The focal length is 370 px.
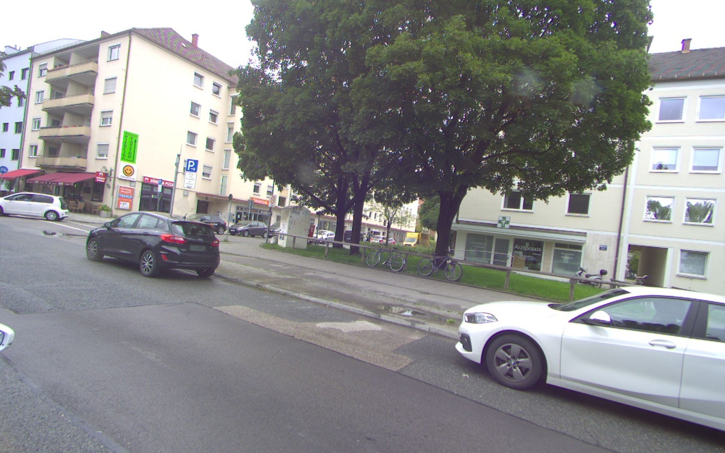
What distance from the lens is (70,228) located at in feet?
59.9

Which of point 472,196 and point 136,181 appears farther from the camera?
point 136,181

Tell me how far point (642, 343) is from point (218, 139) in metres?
40.4

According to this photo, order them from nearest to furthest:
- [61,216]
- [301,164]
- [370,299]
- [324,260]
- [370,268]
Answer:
1. [370,299]
2. [370,268]
3. [324,260]
4. [301,164]
5. [61,216]

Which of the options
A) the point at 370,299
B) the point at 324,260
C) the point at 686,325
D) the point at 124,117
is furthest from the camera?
the point at 124,117

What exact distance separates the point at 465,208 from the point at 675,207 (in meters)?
12.4

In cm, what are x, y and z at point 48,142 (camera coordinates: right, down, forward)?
(-3197, -918, 3773)

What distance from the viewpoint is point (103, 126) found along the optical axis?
32.0m

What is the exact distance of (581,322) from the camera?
428 cm

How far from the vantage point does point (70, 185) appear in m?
29.5

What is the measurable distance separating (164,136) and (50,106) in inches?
528

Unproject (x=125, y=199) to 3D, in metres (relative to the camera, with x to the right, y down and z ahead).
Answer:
(-19.96, -2.99, 31.11)

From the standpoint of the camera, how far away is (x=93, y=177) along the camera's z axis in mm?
30673

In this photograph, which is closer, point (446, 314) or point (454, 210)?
point (446, 314)

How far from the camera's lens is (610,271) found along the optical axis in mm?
23552

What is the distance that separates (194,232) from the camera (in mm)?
9447

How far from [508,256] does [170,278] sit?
76.0ft

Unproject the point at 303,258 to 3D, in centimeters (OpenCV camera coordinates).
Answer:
(-260, 88, 1594)

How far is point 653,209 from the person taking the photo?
2273cm

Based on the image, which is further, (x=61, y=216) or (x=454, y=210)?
(x=61, y=216)

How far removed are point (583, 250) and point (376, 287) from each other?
1947cm

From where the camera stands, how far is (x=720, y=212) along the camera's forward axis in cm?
2116

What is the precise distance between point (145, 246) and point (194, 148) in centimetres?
3134
